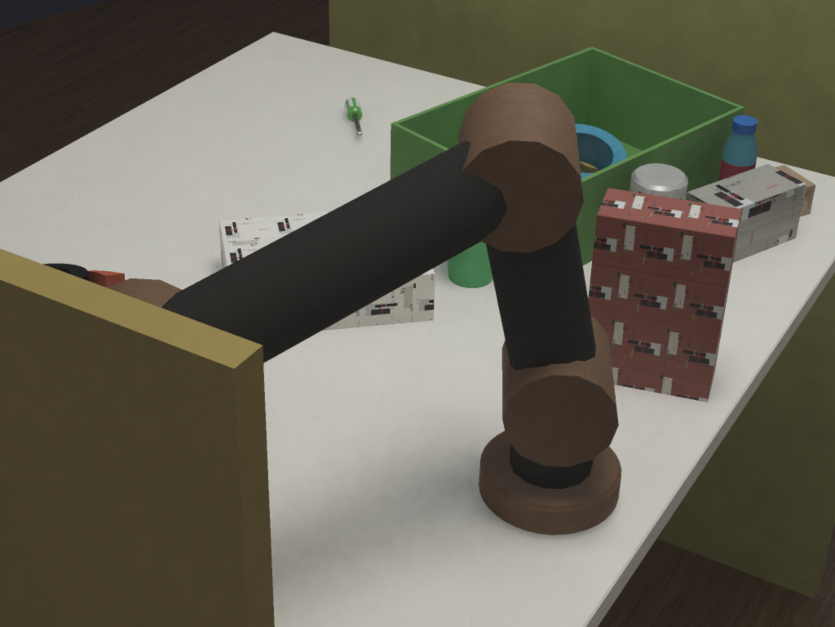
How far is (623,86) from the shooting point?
199.6cm

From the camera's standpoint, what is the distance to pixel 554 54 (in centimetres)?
231.4

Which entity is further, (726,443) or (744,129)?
(726,443)

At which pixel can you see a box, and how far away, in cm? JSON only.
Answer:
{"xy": [662, 289], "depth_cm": 146.9}

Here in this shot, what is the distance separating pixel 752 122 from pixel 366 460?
706 millimetres

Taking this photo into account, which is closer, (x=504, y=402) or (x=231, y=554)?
(x=231, y=554)

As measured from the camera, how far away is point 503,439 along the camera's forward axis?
4.617 feet

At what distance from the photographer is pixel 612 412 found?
50.20 inches

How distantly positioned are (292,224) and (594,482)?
53.2 centimetres

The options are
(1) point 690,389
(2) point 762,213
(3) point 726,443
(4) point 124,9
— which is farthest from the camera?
(4) point 124,9

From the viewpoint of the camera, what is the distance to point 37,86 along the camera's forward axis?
4.29 meters

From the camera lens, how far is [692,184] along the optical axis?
1854 millimetres

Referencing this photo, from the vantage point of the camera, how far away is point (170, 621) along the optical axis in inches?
27.57

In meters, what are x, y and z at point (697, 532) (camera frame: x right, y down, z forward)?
(0.509, 0.398, 2.626)

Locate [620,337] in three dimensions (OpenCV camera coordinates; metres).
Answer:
(0.213, 0.025, 1.514)

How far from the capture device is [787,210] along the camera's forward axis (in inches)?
70.18

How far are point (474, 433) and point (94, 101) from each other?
9.883 ft

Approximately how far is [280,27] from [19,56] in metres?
0.83
